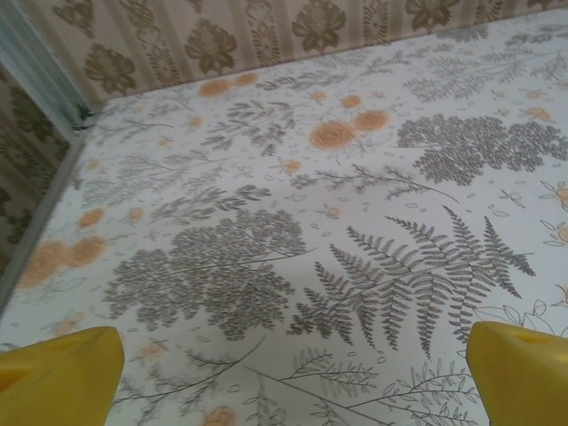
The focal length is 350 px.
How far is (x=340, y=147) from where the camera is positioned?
0.32m

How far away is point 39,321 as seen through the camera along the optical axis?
25.5 centimetres

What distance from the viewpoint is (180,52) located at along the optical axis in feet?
1.48

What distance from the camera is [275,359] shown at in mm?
208

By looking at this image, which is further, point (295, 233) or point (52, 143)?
point (52, 143)

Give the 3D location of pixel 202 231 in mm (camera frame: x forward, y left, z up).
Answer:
(283, 69, -14)

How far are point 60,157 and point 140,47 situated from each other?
0.606ft

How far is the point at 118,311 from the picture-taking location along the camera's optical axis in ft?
0.82

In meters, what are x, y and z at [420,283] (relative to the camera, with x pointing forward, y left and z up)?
(0.222, -0.086, -0.045)

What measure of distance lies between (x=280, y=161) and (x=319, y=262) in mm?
115

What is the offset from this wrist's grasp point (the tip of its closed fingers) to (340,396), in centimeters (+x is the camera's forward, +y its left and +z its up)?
(9.6, -2.8, -6.6)

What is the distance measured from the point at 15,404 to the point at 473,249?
0.792 feet

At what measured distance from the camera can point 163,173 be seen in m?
0.34

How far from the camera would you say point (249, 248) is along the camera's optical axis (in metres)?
0.26

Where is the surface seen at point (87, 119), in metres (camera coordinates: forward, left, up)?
(0.472, 0.275, 0.130)

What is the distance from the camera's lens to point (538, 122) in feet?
0.96

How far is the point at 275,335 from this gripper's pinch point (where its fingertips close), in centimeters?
13.1

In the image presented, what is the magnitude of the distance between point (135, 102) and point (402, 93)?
32.4 centimetres

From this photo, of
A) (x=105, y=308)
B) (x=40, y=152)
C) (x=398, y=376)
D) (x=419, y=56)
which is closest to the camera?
(x=398, y=376)

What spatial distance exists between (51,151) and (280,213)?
1.195 feet

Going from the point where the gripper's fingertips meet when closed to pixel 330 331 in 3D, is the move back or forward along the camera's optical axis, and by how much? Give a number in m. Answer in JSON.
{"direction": "forward", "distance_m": 0.119}

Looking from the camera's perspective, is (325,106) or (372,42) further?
(372,42)

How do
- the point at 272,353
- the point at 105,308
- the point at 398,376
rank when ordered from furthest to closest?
the point at 105,308 → the point at 272,353 → the point at 398,376

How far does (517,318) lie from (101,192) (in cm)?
35.5

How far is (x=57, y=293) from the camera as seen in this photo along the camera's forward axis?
0.884 ft

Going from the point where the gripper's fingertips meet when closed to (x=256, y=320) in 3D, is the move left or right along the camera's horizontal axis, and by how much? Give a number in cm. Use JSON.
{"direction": "left", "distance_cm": 2.1}

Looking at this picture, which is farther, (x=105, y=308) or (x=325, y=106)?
(x=325, y=106)
